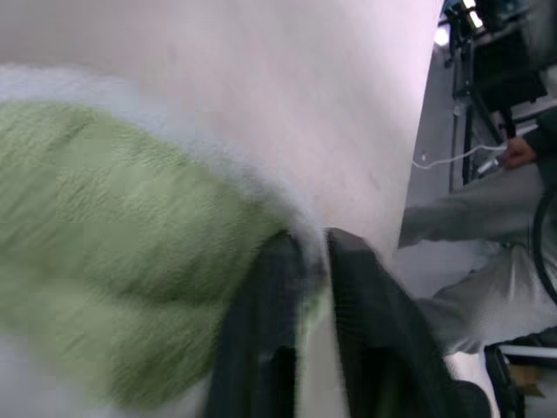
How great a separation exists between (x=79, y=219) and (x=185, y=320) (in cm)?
3.3

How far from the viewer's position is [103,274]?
0.247 feet

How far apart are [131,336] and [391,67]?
0.25m

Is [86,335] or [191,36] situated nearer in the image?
[86,335]

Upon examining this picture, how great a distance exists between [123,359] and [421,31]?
35.3 cm

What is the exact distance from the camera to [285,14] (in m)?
0.17

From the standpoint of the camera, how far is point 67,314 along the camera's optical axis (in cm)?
6.8

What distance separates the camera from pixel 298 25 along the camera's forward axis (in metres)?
0.18

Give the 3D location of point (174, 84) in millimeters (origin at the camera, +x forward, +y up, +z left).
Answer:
(111, 41, 34)

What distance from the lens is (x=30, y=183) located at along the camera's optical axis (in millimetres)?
72

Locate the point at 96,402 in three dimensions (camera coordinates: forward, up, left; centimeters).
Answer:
(6.6, -3.8, 3.6)

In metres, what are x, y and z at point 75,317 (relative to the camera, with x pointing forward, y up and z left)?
(0.069, -0.022, 0.041)

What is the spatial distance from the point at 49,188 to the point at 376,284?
0.238 feet

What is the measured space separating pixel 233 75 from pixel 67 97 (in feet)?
0.24

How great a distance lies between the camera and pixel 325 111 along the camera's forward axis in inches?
7.17

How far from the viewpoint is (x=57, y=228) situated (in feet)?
0.24

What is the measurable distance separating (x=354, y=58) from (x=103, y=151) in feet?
0.59

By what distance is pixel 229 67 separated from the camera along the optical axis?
0.457 ft

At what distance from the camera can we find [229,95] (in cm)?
13.4

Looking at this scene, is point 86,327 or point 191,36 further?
point 191,36

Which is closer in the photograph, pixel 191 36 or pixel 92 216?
pixel 92 216
